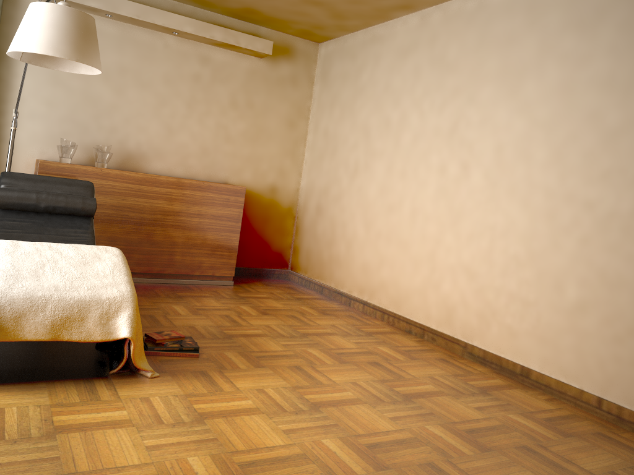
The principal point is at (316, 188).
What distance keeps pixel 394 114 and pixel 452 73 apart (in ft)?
2.19

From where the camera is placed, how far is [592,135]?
2.95 metres

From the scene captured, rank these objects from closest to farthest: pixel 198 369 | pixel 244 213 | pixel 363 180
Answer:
pixel 198 369 < pixel 363 180 < pixel 244 213

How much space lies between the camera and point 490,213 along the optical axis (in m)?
3.49

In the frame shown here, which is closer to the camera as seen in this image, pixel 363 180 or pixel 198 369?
pixel 198 369

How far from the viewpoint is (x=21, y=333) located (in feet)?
7.15

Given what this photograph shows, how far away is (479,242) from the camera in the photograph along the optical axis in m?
3.54

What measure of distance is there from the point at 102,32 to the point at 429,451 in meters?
4.12

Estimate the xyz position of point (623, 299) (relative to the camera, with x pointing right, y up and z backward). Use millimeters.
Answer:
(1520, -549, -2709)

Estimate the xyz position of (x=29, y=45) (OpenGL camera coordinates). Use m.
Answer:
(-1.38, 0.68, -2.62)

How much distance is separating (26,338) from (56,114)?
9.16ft

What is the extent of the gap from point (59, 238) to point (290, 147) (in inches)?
106

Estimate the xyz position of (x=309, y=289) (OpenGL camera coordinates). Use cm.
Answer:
(-7, -97, -522)

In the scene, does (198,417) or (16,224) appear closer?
(198,417)

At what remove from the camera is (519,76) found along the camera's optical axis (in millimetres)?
3424

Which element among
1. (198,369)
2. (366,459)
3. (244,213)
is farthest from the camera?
(244,213)

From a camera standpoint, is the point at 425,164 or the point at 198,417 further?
the point at 425,164

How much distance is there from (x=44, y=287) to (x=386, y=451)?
1536 mm

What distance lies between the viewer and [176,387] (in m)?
2.40

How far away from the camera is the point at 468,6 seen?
12.8 ft

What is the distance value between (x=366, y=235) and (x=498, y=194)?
1.41 meters

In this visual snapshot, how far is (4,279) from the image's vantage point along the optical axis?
2.26 meters

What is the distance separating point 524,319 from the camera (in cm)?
319
